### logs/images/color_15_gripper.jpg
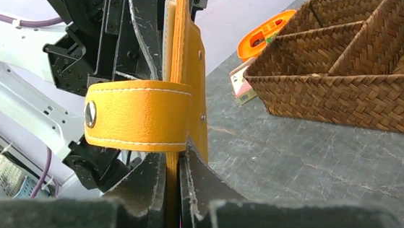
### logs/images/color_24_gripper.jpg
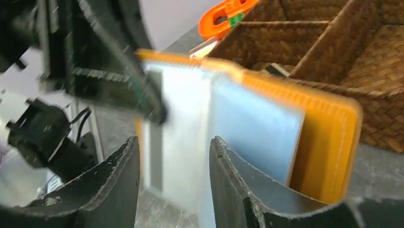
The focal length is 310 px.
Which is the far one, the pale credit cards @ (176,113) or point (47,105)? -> point (47,105)
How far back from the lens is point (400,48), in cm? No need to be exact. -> 39
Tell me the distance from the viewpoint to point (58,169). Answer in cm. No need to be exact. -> 49
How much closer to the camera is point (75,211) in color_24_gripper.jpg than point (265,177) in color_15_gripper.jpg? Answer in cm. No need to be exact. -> 34
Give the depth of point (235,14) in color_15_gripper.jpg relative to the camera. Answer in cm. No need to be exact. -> 82
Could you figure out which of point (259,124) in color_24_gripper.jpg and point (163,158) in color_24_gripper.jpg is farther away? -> point (163,158) in color_24_gripper.jpg
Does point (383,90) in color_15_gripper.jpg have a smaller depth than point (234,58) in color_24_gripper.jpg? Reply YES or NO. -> YES
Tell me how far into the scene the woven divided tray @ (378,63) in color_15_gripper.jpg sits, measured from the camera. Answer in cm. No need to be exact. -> 38
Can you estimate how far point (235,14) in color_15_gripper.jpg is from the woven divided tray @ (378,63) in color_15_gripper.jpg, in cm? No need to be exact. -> 49
